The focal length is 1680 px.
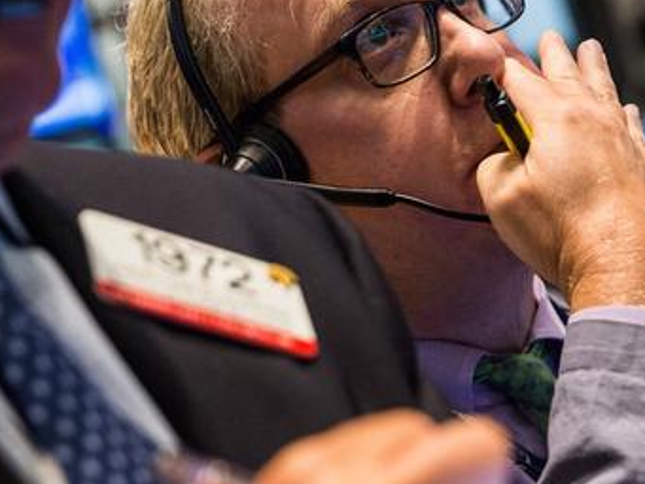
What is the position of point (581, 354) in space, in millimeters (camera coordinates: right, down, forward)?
(229, 99, 1491)

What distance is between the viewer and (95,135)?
5323 mm

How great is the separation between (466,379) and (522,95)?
1.02 ft

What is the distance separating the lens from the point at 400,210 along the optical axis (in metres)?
1.87

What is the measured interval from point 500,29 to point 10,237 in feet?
3.44

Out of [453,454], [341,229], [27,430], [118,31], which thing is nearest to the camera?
[453,454]

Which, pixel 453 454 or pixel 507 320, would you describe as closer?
pixel 453 454

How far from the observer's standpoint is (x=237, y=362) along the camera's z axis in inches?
41.1

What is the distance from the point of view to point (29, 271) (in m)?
0.99

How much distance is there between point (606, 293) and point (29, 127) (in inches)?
30.8

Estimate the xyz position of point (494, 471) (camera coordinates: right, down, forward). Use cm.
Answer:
(8, 11, 77)

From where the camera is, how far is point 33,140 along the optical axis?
1.16 meters

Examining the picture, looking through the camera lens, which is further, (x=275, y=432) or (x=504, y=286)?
(x=504, y=286)

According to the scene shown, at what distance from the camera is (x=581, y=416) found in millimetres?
1436

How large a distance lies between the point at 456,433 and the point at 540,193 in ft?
3.18

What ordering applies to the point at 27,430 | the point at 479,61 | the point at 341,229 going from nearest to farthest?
the point at 27,430, the point at 341,229, the point at 479,61

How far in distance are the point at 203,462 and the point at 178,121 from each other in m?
1.20

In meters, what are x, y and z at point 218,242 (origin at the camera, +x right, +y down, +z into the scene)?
(-0.07, 0.00, 1.14)

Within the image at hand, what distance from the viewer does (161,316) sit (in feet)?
3.42

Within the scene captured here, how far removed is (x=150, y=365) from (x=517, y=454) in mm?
785

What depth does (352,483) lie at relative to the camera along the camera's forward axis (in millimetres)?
758

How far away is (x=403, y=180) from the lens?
1.88 metres

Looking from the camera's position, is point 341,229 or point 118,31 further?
point 118,31
